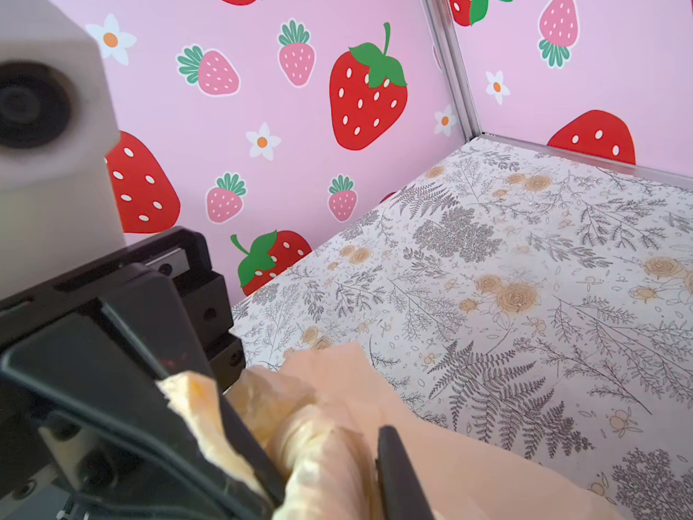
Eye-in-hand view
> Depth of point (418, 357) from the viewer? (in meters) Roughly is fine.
0.42 m, roughly.
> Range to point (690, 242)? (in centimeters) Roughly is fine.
The camera is 36 cm from point (690, 242).
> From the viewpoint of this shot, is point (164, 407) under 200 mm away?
Yes
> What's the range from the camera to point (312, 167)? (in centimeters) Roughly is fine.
Somewhere near 73 cm.
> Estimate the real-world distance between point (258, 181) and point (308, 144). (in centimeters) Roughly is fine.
It's about 12 cm.
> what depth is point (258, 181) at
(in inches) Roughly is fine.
The camera is 28 in from point (258, 181).
